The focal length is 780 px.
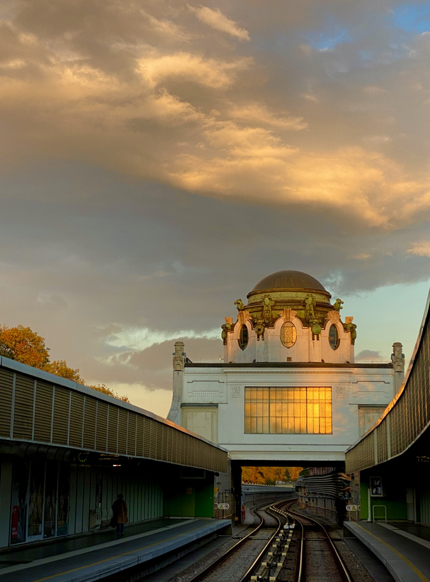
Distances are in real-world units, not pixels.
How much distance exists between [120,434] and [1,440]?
347 inches

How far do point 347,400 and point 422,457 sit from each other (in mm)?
30934

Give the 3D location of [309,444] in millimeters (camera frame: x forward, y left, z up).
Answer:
(60421, -7343, -11898)

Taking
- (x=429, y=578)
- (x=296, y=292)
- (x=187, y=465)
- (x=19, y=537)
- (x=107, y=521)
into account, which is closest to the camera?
(x=429, y=578)

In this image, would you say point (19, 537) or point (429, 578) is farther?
point (19, 537)

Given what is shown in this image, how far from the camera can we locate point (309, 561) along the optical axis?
2830 cm

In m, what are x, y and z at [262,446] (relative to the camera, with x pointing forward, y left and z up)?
(60.59, -3.68, -12.03)

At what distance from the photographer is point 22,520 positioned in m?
20.6

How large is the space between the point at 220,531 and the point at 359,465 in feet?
32.2

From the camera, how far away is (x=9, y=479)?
19579 mm

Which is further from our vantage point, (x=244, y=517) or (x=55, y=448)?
(x=244, y=517)

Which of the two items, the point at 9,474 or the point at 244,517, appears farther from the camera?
the point at 244,517

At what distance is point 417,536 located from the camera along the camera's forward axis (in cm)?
3048

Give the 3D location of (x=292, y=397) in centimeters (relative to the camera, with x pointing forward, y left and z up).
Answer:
(6150, -613, -838)

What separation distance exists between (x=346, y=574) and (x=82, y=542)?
7866 mm

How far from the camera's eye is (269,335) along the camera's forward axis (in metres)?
68.7

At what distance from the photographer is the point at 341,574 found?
23.9 meters

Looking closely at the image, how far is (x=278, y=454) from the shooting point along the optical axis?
60.2m

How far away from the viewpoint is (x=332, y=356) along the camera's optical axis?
226 feet

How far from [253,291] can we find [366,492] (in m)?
33.4

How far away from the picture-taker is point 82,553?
19834mm

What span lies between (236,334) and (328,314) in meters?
8.63

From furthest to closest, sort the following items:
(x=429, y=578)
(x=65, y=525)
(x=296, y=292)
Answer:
(x=296, y=292) → (x=65, y=525) → (x=429, y=578)
